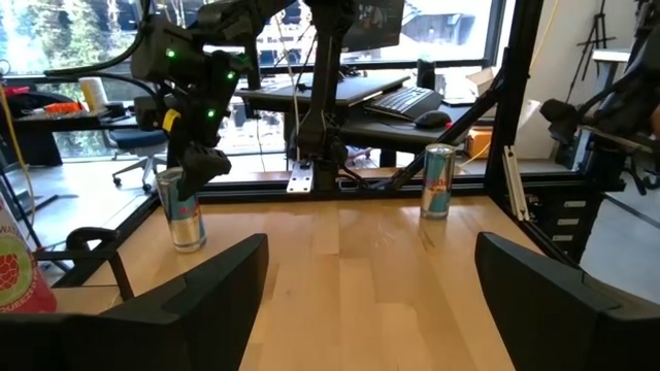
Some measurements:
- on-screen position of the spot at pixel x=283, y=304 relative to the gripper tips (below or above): below
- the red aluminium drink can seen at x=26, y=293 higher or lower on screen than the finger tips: lower
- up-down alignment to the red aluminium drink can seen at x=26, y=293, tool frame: down: 7.8 cm
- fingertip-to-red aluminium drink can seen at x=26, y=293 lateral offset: left: 20.5 cm
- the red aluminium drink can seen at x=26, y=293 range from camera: 21.0 cm
